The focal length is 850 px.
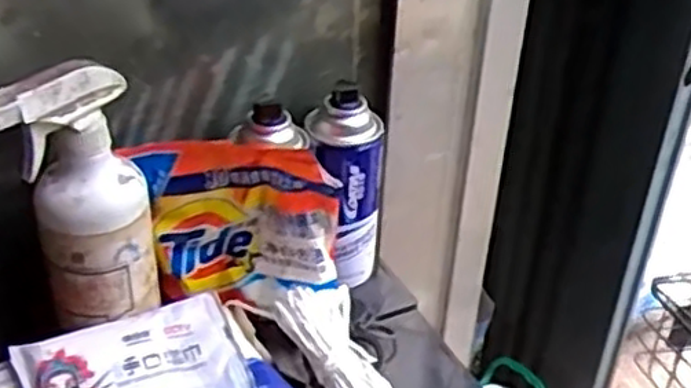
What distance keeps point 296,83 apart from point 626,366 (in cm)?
95.1

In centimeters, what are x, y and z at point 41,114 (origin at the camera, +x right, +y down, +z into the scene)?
(-17.7, -4.6, 49.4)

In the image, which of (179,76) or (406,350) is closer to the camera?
(179,76)

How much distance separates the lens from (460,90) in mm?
703

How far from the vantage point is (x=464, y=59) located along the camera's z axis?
68.7 centimetres

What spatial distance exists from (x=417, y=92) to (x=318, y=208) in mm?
150

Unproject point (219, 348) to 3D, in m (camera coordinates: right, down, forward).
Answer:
(-0.080, 0.098, 0.540)

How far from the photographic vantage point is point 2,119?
0.473 meters

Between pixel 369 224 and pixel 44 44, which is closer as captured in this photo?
pixel 44 44

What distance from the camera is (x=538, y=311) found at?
3.455 ft

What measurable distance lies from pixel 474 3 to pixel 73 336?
38.6 cm

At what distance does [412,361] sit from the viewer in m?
0.658

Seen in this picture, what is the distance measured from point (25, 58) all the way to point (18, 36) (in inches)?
0.86

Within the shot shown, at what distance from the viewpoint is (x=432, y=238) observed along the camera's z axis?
841 mm

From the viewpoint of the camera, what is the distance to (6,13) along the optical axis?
50.5cm

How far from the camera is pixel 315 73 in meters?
0.639

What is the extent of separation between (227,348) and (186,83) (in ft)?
0.616

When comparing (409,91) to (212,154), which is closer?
(212,154)

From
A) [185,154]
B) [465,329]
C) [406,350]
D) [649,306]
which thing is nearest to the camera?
[185,154]

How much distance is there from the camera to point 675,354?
1.328 m

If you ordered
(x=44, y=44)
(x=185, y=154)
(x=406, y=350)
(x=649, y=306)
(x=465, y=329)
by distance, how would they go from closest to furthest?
(x=44, y=44) → (x=185, y=154) → (x=406, y=350) → (x=465, y=329) → (x=649, y=306)

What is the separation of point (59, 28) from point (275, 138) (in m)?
0.158

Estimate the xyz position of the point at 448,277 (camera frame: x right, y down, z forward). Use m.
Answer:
(0.107, 0.086, 0.881)
